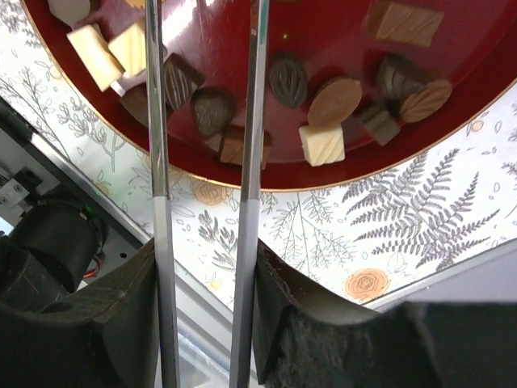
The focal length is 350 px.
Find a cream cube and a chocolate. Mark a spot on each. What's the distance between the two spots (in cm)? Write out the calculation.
Cream cube: pixel (322, 141), depth ≈ 23.1 cm
Chocolate: pixel (287, 80), depth ≈ 21.1 cm
Gap across the image ≈ 4.4 cm
Depth gap = 23.1 − 21.1 = 2.0 cm
Distance = √(gap across the image² + depth gap²) = √(4.4² + 2.0²) = 4.8 cm
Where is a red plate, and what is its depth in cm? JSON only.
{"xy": [489, 44], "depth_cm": 20.9}
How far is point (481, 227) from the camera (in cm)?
28.3
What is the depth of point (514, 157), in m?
0.250
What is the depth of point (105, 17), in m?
0.210
